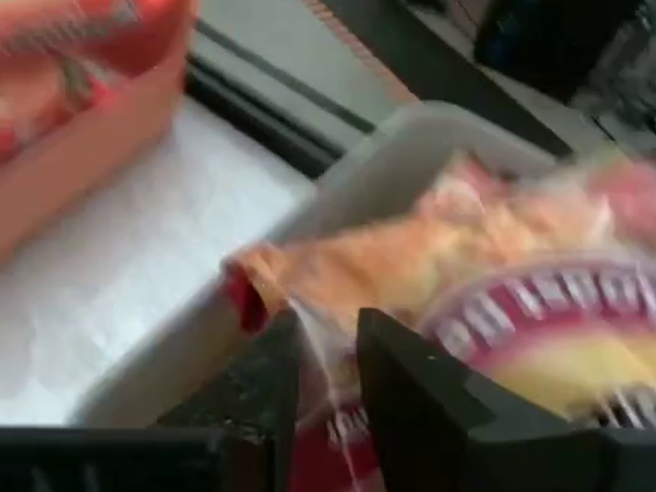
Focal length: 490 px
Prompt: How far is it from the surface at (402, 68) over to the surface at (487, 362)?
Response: 2048 millimetres

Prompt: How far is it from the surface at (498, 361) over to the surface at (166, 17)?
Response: 208 millimetres

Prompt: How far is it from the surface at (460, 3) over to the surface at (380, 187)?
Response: 2584 millimetres

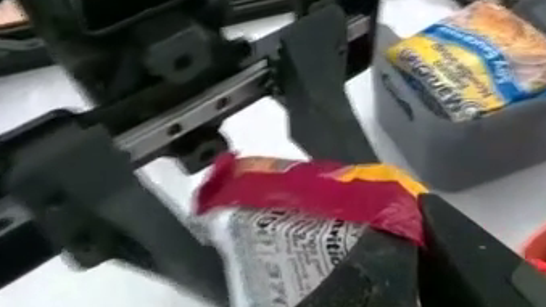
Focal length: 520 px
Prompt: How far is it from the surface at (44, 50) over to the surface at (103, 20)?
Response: 404 millimetres

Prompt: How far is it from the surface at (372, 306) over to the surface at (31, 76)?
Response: 541 millimetres

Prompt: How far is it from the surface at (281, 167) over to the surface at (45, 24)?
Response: 129 millimetres

